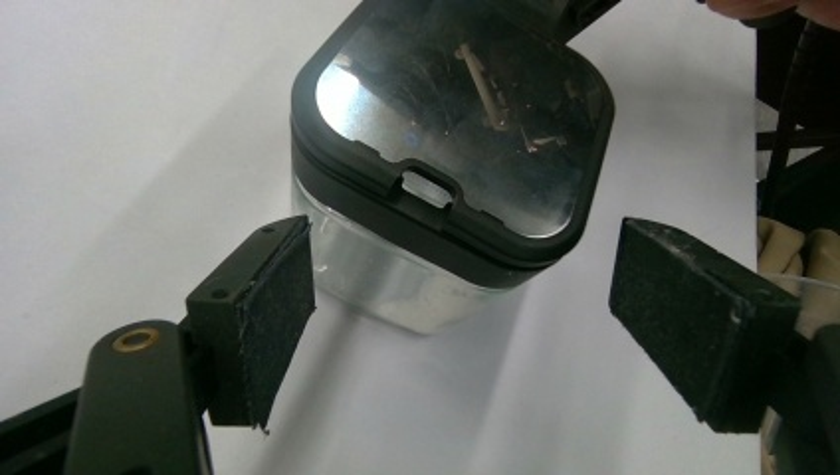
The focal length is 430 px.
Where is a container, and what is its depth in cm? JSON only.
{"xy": [450, 161], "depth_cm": 9.8}
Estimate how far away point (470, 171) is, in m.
0.098
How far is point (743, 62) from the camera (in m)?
0.313
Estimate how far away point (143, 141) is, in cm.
17.0
